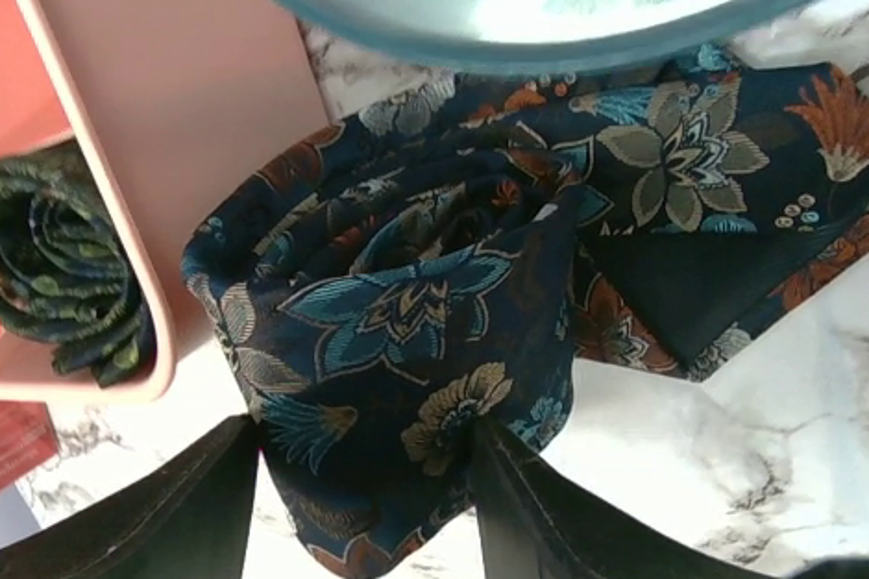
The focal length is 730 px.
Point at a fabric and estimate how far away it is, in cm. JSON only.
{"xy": [405, 282], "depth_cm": 12.1}
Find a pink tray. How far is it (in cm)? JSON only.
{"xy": [6, 60], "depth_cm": 24.1}
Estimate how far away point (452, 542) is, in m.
0.267
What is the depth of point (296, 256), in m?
0.140
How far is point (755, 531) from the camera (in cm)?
19.4
